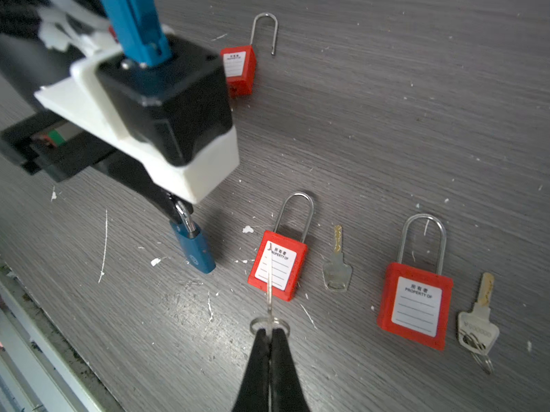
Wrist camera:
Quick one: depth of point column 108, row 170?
128 mm
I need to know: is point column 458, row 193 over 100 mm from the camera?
yes
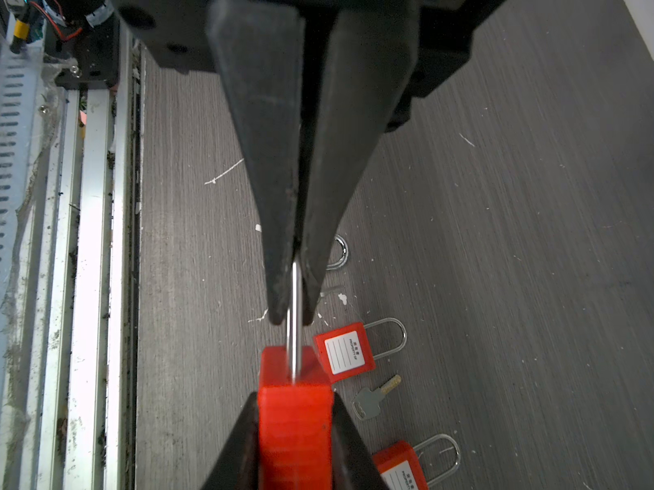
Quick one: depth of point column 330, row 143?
69 mm
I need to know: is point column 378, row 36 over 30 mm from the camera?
yes
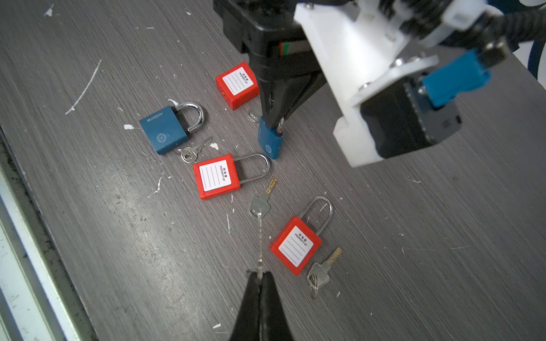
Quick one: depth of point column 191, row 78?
257 mm
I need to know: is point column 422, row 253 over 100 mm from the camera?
yes
